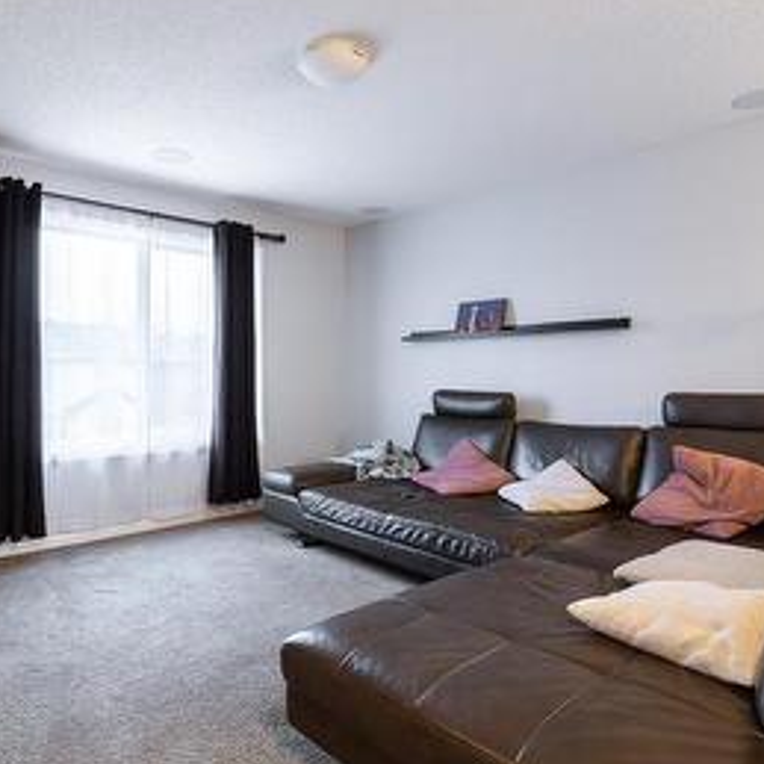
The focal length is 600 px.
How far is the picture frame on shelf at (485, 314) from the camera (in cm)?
427.1
